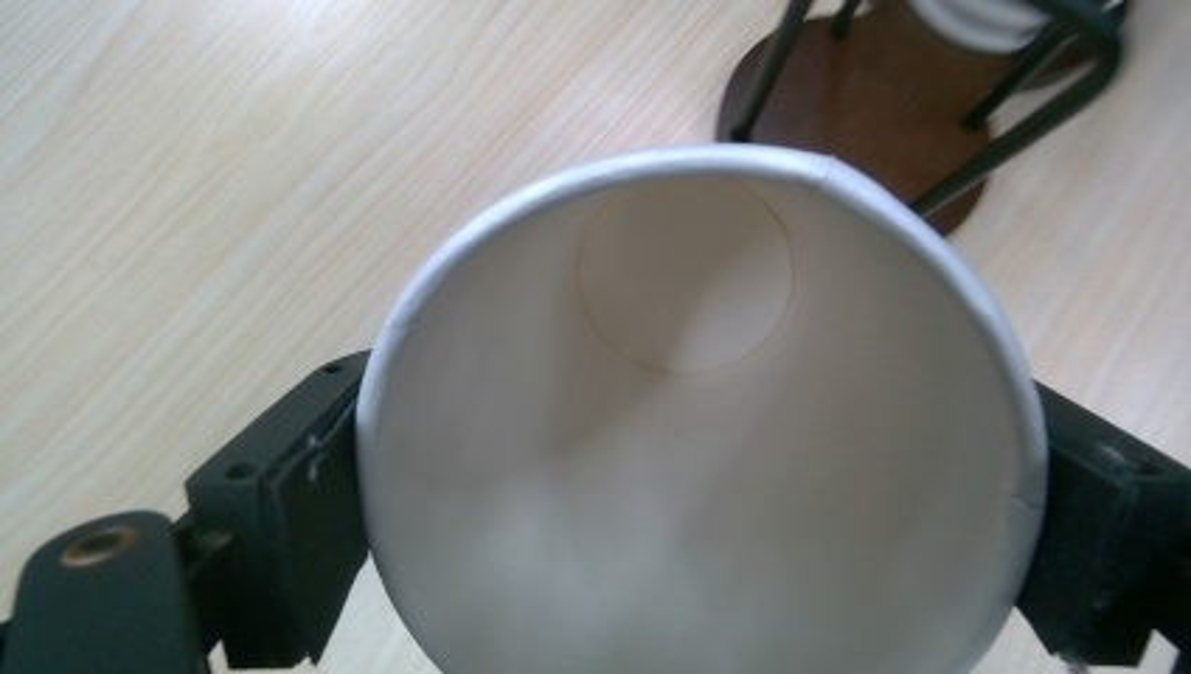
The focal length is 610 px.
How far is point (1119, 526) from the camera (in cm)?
6.0
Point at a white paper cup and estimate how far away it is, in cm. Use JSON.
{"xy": [700, 417], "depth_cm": 13.2}
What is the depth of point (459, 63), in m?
0.259
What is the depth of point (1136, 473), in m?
0.061
